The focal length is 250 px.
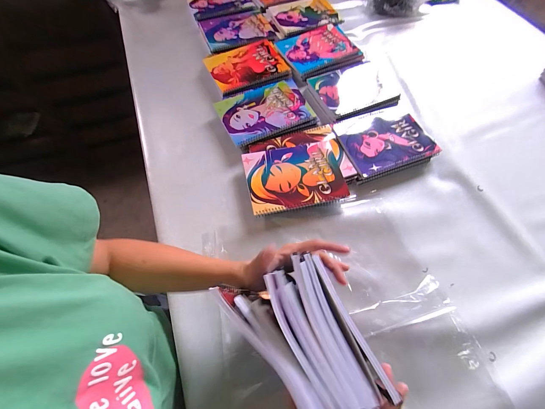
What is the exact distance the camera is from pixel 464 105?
861mm

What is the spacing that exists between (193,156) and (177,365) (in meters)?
0.41

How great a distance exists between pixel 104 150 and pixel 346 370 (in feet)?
5.22

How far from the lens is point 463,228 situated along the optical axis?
1.644 ft

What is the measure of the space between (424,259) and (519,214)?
0.24 m

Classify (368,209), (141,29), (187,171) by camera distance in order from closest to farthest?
1. (368,209)
2. (187,171)
3. (141,29)

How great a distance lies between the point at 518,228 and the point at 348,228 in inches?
13.44

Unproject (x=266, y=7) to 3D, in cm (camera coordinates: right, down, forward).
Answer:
(-2.0, -61.0, 78.4)

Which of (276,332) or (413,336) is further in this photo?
(413,336)

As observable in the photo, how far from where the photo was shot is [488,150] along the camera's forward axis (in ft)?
1.92

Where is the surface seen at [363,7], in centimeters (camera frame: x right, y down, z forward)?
(30.1, -65.4, 83.7)

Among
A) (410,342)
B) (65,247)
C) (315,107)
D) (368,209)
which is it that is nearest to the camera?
(65,247)

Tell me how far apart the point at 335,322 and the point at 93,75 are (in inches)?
59.86

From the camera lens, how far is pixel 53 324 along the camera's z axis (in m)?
0.18

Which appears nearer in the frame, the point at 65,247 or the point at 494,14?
the point at 65,247

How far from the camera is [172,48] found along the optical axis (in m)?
0.75

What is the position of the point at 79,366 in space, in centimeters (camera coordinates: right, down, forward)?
(-13.9, 11.7, 18.2)

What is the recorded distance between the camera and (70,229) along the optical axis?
0.813 ft

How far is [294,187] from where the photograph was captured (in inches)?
20.12

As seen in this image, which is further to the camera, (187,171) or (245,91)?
(245,91)

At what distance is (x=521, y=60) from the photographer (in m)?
0.84

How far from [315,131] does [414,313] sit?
1.360 feet

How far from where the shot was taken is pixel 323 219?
49.6 centimetres
